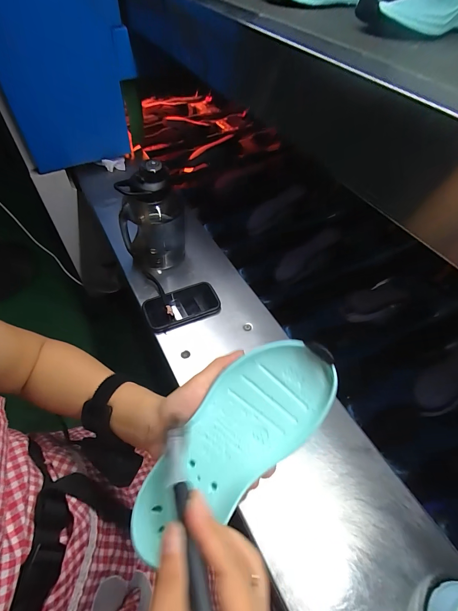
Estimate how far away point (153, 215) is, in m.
0.574
